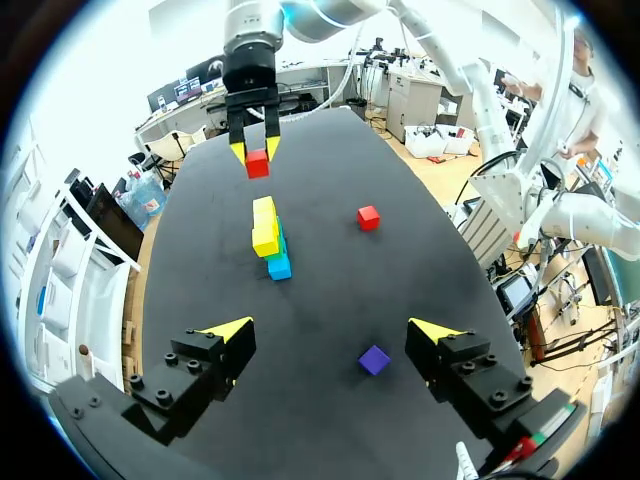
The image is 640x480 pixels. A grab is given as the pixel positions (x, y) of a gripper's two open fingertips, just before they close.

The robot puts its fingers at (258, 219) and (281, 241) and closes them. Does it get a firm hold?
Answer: No

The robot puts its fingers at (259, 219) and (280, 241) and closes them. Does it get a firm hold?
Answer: No

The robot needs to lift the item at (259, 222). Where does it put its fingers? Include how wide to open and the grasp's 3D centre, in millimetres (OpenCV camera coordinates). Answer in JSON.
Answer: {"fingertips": [[246, 235], [294, 225]], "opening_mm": 79, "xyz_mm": [-94, -22, 320]}

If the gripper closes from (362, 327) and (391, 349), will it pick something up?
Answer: No

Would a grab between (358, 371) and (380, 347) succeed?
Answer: Yes

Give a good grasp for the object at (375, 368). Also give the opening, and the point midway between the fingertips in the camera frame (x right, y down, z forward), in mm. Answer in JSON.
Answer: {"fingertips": [[358, 374], [385, 347]], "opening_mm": 53, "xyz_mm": [58, 160, 252]}

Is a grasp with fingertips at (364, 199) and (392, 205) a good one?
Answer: No

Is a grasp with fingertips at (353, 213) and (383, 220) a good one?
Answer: Yes

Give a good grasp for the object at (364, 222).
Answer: [[352, 225], [382, 219]]

